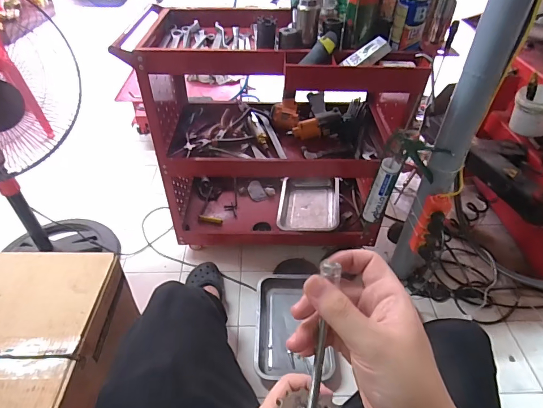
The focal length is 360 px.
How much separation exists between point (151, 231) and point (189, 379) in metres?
1.039

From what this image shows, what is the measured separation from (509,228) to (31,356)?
1.407m

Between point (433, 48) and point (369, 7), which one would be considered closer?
point (369, 7)

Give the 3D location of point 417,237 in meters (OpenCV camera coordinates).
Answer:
(0.418, 0.097, 1.049)

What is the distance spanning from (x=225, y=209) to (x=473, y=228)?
0.962 meters

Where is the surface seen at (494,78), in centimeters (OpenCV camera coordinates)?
(47.7, -26.9, 77.9)

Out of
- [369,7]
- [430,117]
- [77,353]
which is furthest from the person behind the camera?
[430,117]

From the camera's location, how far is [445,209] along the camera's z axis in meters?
0.966

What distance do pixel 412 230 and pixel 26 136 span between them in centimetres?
114.0

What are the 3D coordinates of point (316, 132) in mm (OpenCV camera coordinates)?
(144, -230, 1162)

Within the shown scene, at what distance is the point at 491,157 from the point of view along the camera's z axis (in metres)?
1.146

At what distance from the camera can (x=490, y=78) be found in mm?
781

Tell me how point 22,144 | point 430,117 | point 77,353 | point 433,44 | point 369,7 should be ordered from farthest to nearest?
point 430,117
point 22,144
point 433,44
point 369,7
point 77,353

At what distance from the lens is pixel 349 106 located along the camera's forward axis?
124.3cm

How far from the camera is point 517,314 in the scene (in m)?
1.146

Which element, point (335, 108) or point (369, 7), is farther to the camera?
point (335, 108)

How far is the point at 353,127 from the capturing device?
1163mm

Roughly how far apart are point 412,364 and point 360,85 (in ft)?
3.865

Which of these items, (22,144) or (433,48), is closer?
(433,48)

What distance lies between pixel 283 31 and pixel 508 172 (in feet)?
2.577

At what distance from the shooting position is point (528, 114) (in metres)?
1.132

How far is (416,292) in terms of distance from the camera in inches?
46.50

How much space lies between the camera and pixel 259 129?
119.6 centimetres
